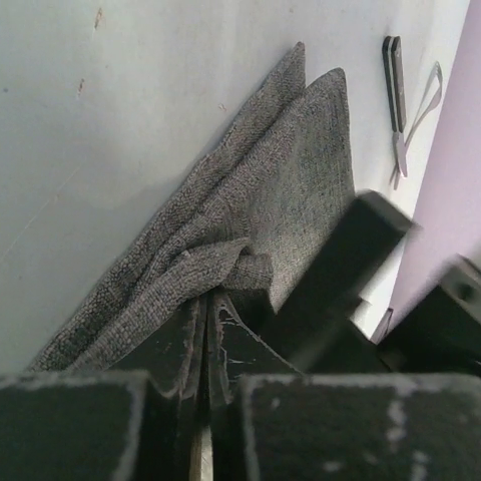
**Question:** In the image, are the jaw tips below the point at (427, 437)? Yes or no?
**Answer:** no

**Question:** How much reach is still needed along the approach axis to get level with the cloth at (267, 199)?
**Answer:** 3.8 centimeters

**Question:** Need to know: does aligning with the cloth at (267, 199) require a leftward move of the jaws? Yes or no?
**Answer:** no

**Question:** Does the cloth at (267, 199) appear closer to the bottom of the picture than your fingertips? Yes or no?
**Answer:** no

